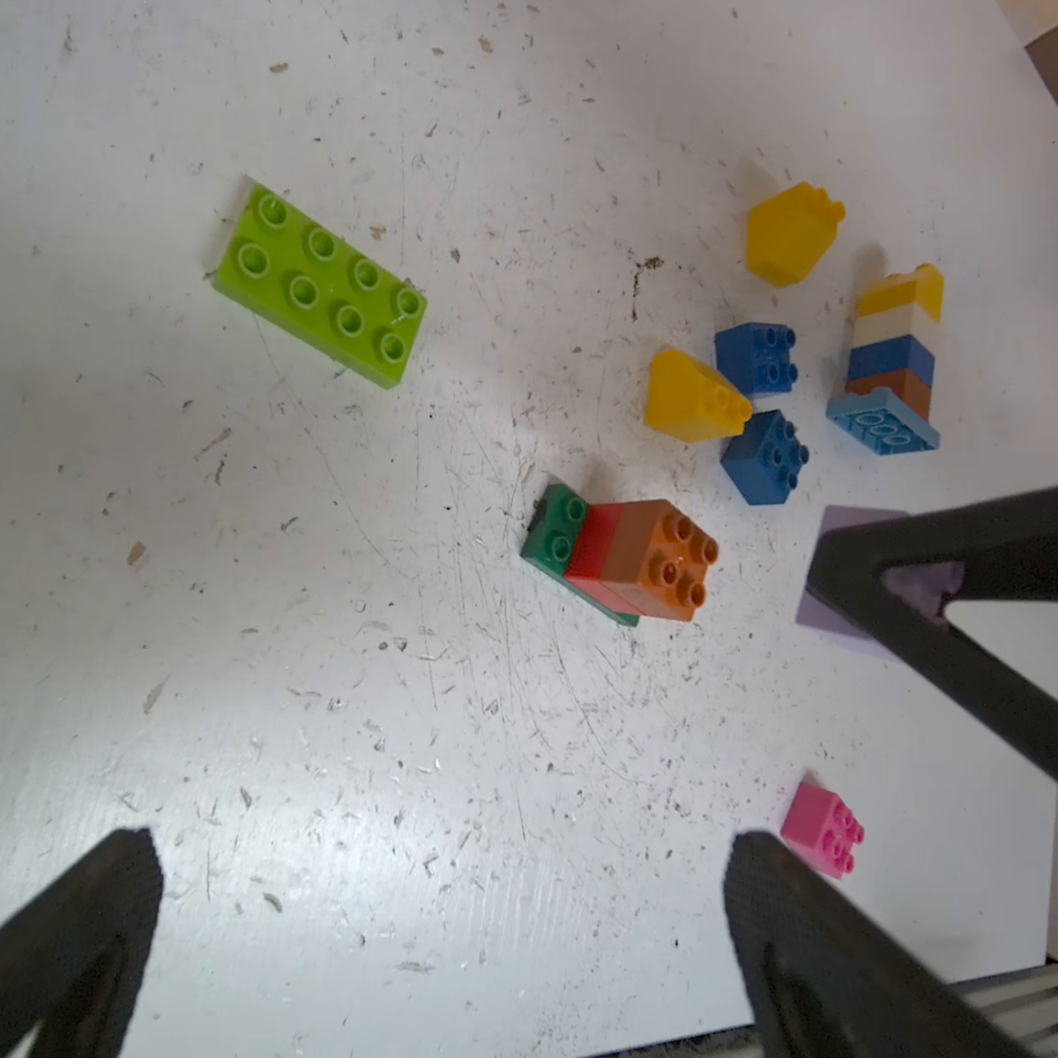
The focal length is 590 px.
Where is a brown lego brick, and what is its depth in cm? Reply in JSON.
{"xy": [666, 553], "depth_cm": 20.6}
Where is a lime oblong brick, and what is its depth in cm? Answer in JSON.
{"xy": [295, 273], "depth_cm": 18.3}
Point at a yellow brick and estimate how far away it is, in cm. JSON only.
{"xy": [695, 409], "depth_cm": 25.1}
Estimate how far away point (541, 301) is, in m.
0.24
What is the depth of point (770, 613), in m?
0.32
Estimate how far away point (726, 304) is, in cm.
30.0
